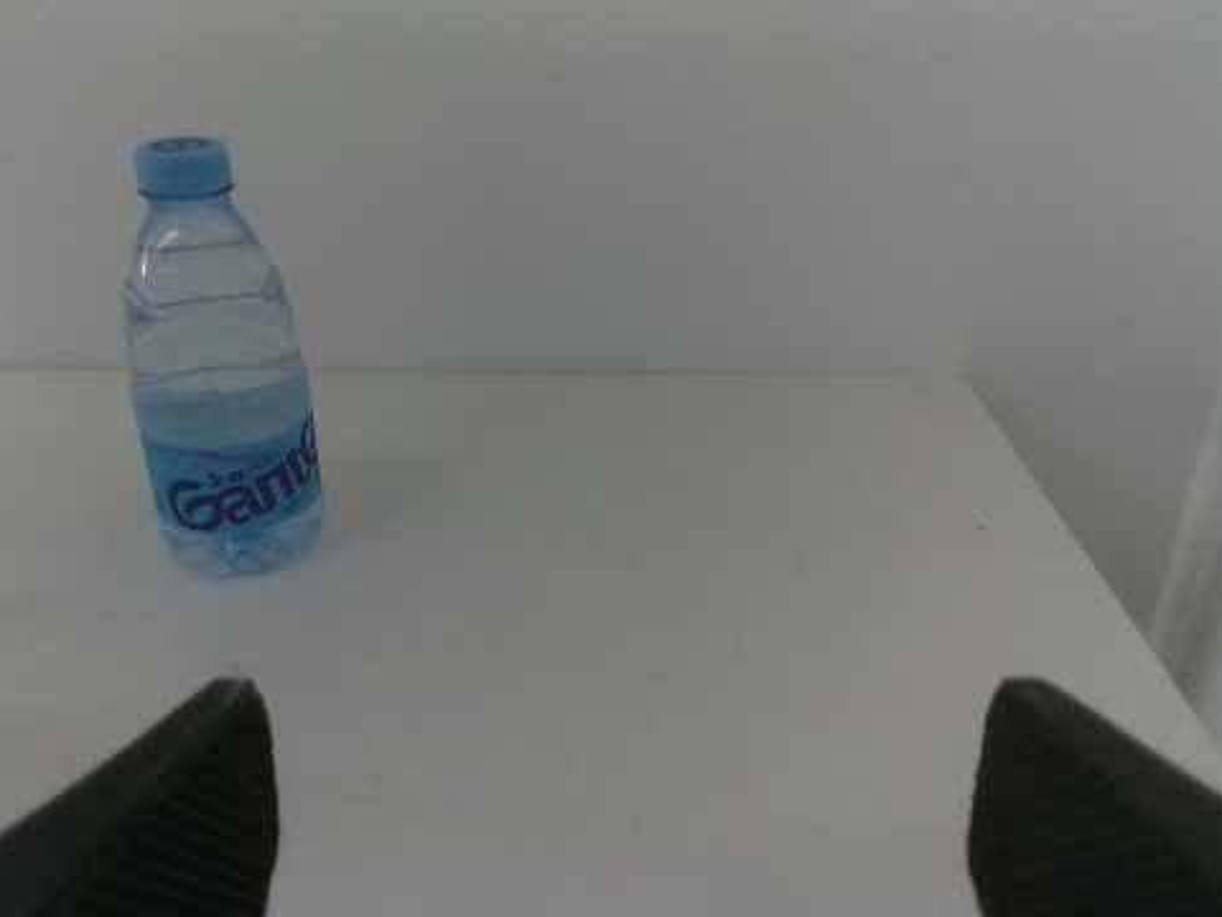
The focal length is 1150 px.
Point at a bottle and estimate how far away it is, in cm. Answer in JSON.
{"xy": [217, 365], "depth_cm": 42.2}
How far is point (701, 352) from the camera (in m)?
0.64
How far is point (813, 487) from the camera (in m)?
0.53
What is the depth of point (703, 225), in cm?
60.4
